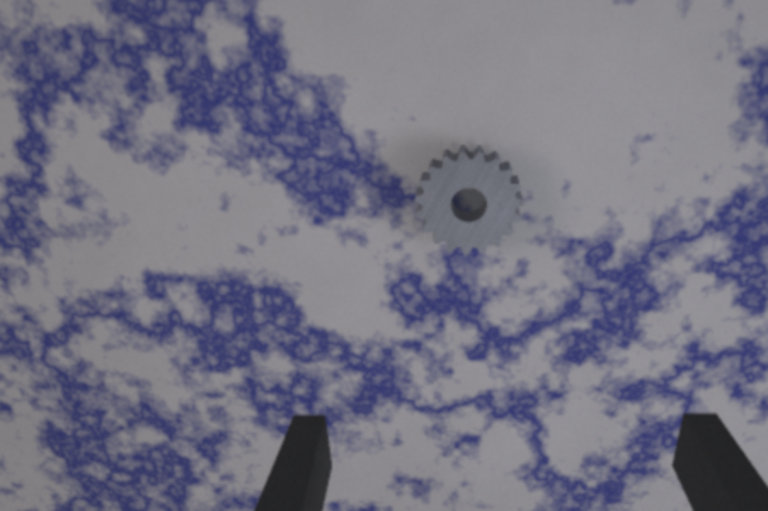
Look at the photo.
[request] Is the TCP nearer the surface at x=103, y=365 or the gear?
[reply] gear
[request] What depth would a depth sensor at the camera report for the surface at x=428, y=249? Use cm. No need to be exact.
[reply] 23
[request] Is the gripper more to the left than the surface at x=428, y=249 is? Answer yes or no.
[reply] No
